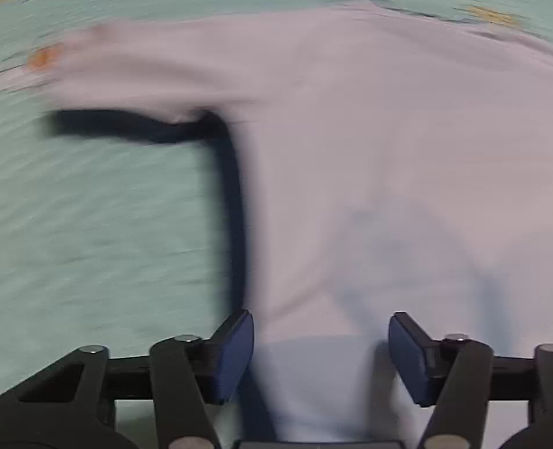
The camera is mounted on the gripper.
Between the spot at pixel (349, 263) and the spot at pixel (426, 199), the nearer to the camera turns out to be the spot at pixel (349, 263).
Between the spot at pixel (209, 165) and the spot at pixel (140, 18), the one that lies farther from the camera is the spot at pixel (140, 18).
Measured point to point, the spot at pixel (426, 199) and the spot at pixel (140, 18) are 0.329 m apart.
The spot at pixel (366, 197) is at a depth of 0.209 m.
